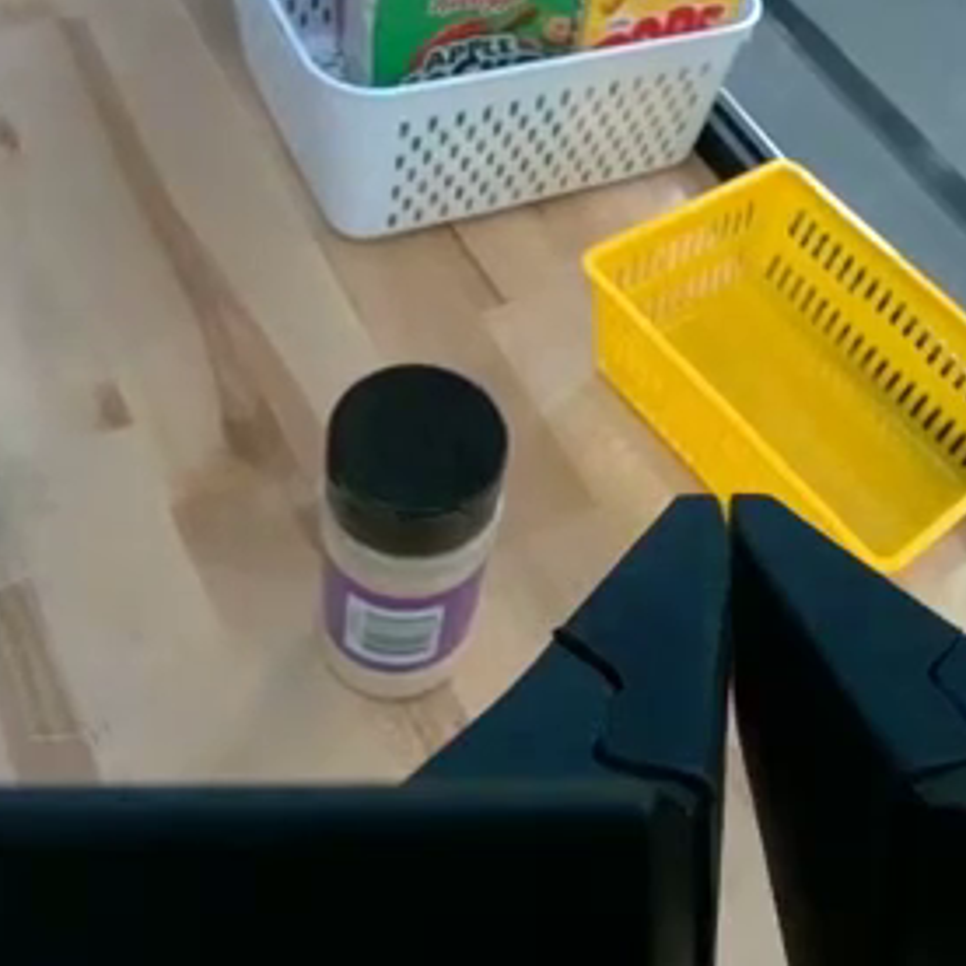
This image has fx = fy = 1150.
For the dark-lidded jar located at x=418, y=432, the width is 1.7 inches.
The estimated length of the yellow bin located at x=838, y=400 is 6.4 inches.
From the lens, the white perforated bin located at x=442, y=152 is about 16.7 inches away.
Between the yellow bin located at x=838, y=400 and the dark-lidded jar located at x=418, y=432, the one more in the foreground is the dark-lidded jar.
